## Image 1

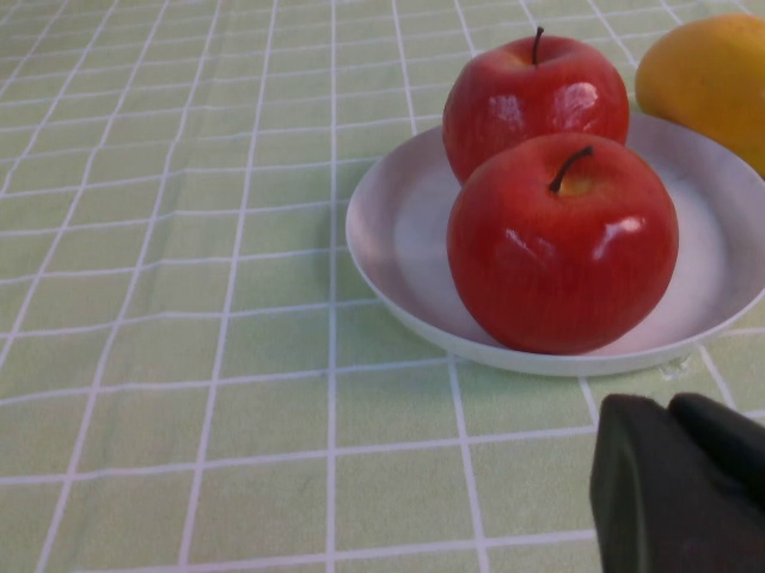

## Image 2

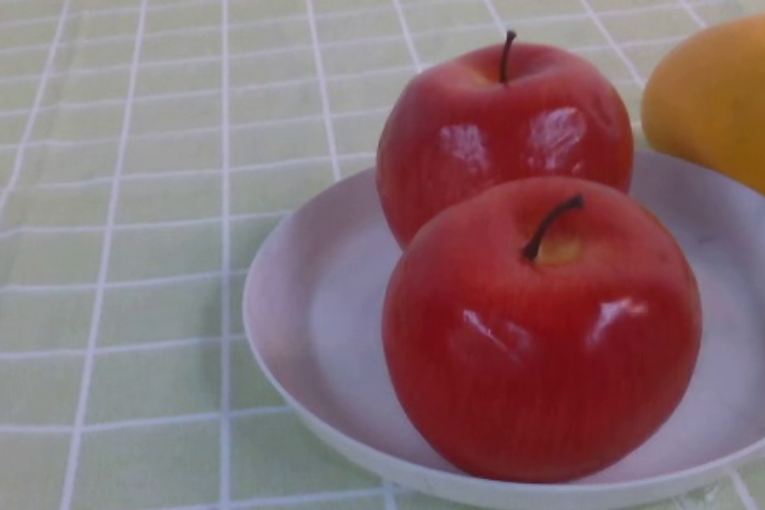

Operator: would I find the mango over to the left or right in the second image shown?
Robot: right
